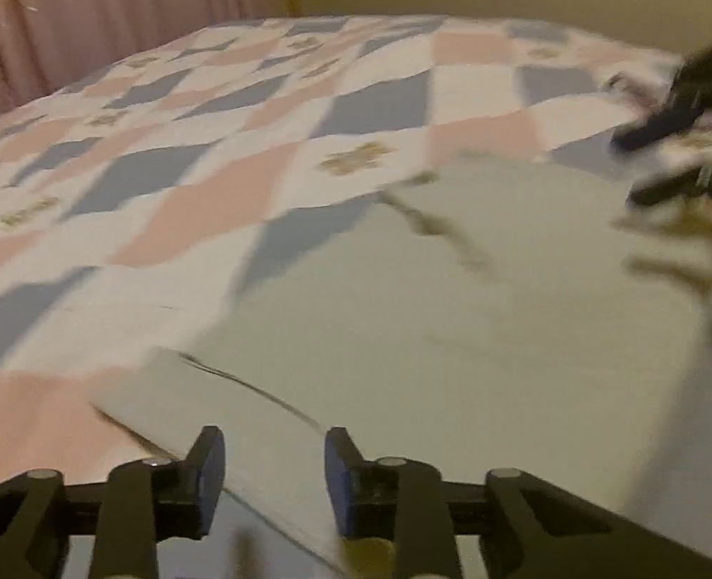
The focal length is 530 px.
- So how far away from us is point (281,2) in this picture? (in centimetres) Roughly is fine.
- 209 cm
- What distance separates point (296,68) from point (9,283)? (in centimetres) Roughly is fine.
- 63 cm
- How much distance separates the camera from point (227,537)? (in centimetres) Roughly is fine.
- 18 cm
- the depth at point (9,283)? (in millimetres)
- 367 mm
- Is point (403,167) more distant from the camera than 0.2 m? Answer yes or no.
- Yes
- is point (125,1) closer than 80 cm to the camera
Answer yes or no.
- No
